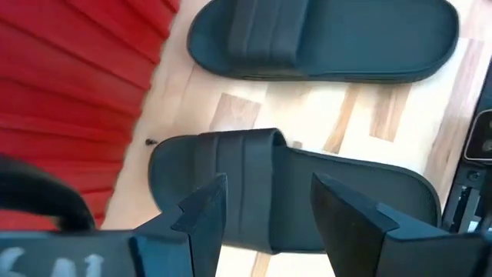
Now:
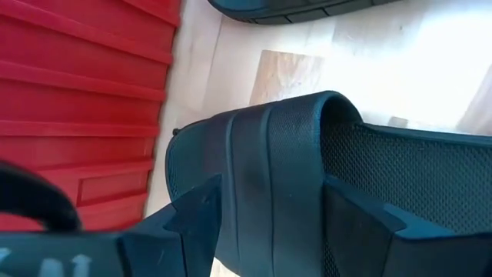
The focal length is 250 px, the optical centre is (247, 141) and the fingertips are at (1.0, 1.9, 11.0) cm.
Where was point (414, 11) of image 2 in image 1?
[306, 88]
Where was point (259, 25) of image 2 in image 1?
[220, 76]
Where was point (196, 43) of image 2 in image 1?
[171, 78]
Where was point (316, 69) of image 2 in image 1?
[255, 110]
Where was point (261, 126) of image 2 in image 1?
[239, 146]
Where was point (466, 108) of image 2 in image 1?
[327, 139]
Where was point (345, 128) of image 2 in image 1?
[278, 148]
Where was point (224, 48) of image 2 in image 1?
[194, 86]
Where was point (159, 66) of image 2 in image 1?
[137, 88]
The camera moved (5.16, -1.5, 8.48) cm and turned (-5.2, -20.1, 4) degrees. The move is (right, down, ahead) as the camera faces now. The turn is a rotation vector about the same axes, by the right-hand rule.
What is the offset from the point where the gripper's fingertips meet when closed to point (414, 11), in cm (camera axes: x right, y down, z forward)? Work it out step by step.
Same point in image 1: (306, 88)
Lens distortion: small, but the parallax is too slight for a reliable depth
Estimated depth ≈ 12.6 cm
Right of the camera ≈ 8.6 cm
Down from the camera ≈ -6.6 cm
Offset = (right, down, depth) - fingertips = (8.6, -6.6, 12.6) - (1.0, 1.9, 11.0) = (7.6, -8.5, 1.6) cm
Between the fingers? no
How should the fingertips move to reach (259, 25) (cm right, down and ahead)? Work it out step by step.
Same point in image 1: (220, 76)
Lens distortion: small
With the camera's turn undone = (220, 76) rotated by (5.2, 20.1, -4) degrees = (304, 48)
Disparity in x = 304 - 259 = 45 px
Pixels from centre = 304 - 247 = 57 px
Depth = (focal length · move right - pixels from centre · move ahead) / disparity = (250 · 5.16 - 57 · 8.48) / 45 = (1290 - 483.36) / 45 = 806.64 / 45 = 17.9 cm
Right of the camera = (x - centre x) · depth / focal length = (259 - 247) · 17.9 / 250 = 0.9 cm
Down from the camera = (y - centre y) · depth / focal length = (25 - 141) · 17.9 / 250 = -8.3 cm
Offset = (right, down, depth) - fingertips = (0.9, -8.3, 17.9) - (1.0, 1.9, 11.0) = (-0.1, -10.2, 6.9) cm
Between the fingers? no
